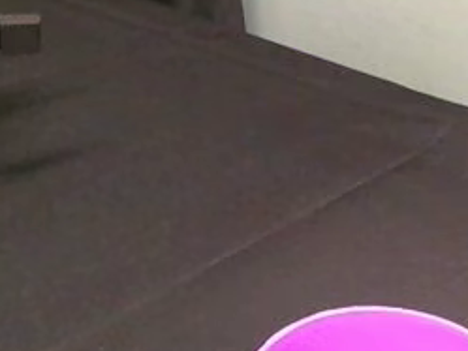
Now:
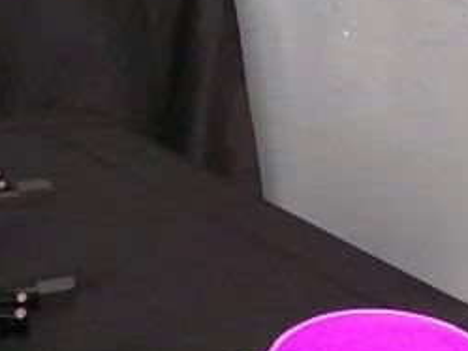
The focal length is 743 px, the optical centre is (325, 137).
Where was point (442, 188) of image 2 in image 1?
[437, 58]
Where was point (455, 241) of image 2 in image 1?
hidden
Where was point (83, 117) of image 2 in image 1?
out of view
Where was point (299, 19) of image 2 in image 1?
out of view
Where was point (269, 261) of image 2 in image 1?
[257, 79]
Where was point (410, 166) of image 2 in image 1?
[404, 37]
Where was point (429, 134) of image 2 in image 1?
out of view
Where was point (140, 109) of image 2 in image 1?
out of view
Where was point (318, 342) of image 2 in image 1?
moved
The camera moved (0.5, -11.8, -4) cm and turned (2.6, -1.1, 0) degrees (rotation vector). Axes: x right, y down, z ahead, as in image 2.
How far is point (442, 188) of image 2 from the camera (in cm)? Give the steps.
In image 1: (437, 58)
Lens distortion: small
Without the rotation = (437, 58) rotated by (-2.6, 1.1, 0) degrees = (451, 92)
Parallax in y = 92 - 188 = -96 px
Pixels from centre = 92 - 137 = -45 px
Depth = (focal length × move down - pixels from centre × move ahead) / parallax = (743 × (-11.8) - (-45) × (-4)) / (-96) = (-8767.4 - 180) / (-96) = -8947.4 / (-96) = 93.2 cm
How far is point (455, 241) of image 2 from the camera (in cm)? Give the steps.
In image 1: hidden, so can't triangulate
Estimated depth ≈ 93.2 cm
